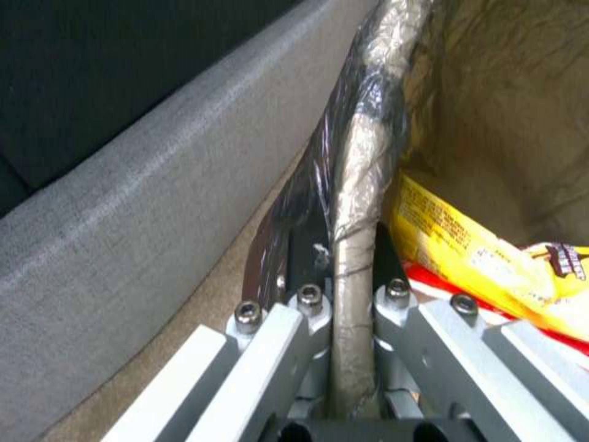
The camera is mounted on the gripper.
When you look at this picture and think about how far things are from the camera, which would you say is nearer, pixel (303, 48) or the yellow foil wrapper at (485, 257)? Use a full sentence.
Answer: Of pixel (303, 48) and the yellow foil wrapper at (485, 257), nearest the camera position is the yellow foil wrapper at (485, 257).
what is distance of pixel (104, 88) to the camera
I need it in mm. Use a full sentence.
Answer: From the look of it, pixel (104, 88) is 243 mm from the camera.
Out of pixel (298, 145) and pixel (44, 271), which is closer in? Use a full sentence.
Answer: Looking at pixel (298, 145) and pixel (44, 271), the camera sits closer to pixel (44, 271).
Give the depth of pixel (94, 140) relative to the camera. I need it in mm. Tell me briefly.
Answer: Along the camera's viewing axis, pixel (94, 140) is 256 mm out.
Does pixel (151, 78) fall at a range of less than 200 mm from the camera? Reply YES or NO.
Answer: NO
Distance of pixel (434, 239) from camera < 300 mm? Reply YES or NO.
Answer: YES
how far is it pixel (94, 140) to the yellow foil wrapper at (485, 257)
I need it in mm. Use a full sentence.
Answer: A straight line from pixel (94, 140) to the yellow foil wrapper at (485, 257) would be 315 mm long.
